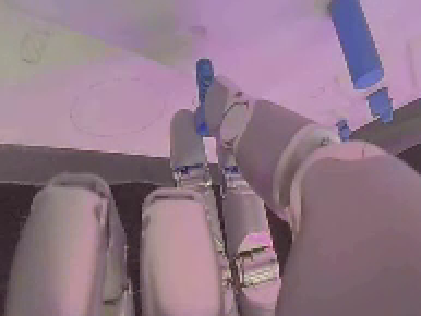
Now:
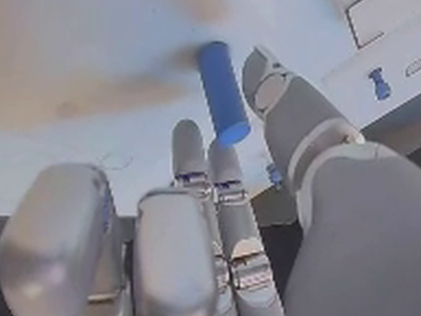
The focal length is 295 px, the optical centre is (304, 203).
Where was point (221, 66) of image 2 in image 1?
[354, 14]
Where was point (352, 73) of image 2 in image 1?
out of view
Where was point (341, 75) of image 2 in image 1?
out of view
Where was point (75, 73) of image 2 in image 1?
out of view
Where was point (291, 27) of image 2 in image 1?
out of view
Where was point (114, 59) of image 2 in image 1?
out of view
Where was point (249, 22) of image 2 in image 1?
out of view
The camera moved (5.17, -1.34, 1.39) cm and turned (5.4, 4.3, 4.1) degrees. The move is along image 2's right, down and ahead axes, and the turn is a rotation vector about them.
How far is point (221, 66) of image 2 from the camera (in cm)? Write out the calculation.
In image 1: (354, 14)
Lens distortion: too large to triangulate
Depth by eye ≈ 13.2 cm
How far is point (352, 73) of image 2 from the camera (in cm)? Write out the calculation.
In image 1: out of view, so can't triangulate
Depth by eye ≈ 23.2 cm
